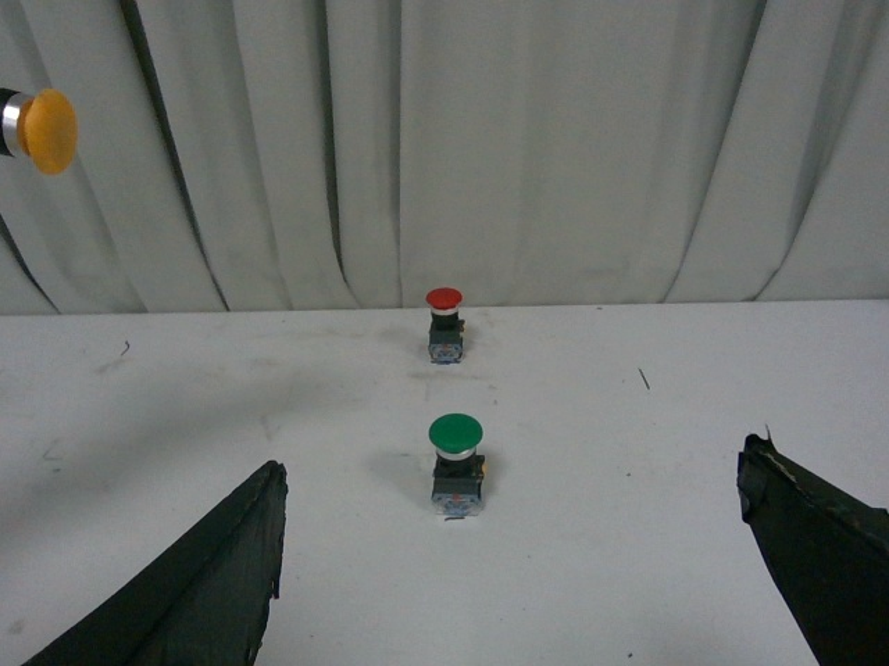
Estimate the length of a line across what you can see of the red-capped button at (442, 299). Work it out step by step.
Actual size ~ 3.6 cm
Opposite edges: (427, 299), (461, 299)
Apparent size = 461 - 427 = 34 px
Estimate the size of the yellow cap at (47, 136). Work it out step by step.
Actual size ~ 3.9 cm
Opposite edges: (47, 89), (47, 174)
Apparent size = 174 - 89 = 85 px
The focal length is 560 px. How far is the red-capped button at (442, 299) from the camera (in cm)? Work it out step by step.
Distance = focal length * actual size / apparent size = 560 * 3.6 / 34 = 59.3 cm
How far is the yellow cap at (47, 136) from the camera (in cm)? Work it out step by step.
Distance = focal length * actual size / apparent size = 560 * 3.9 / 85 = 25.7 cm
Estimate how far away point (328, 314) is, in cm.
69.9
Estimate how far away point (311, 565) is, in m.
0.386
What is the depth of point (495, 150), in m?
0.575
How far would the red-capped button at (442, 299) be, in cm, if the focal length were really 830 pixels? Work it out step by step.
Distance = focal length * actual size / apparent size = 830 * 3.6 / 34 = 87.9 cm
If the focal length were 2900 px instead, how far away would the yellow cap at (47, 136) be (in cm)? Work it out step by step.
Distance = focal length * actual size / apparent size = 2900 * 3.9 / 85 = 133.1 cm
